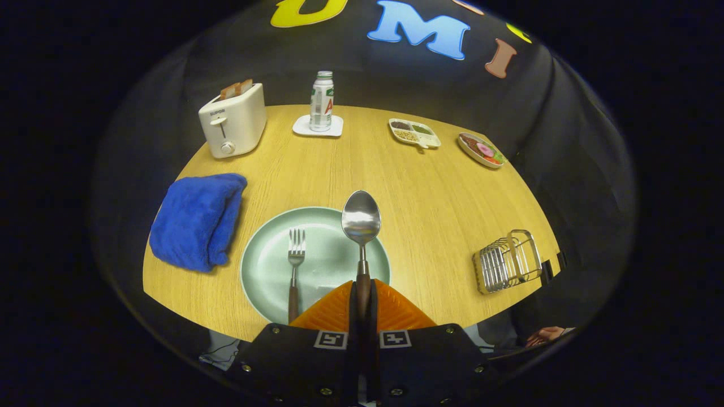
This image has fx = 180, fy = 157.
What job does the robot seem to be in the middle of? Setting the table
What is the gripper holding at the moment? A spoon
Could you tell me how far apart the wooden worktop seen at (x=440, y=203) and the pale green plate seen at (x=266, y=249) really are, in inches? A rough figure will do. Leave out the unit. 13
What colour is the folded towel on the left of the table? The folded towel is blue.
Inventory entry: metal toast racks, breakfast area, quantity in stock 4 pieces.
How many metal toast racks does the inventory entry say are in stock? 4 pieces
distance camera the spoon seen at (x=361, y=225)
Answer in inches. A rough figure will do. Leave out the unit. 7
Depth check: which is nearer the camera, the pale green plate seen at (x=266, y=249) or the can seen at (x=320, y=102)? pale green plate
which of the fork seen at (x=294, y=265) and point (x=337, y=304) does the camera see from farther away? fork seen at (x=294, y=265)
